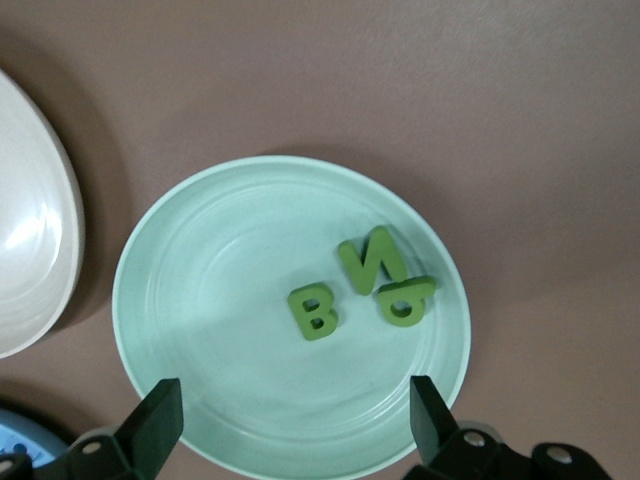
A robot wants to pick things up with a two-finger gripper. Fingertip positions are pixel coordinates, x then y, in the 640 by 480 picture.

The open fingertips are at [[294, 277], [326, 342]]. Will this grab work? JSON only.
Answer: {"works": true}

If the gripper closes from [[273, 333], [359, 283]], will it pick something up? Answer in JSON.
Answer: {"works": false, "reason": "blocked"}

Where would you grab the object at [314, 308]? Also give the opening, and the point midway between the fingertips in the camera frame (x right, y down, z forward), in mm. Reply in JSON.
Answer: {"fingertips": [[313, 259], [315, 355]], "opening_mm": 62, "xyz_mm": [-4, 40, 227]}

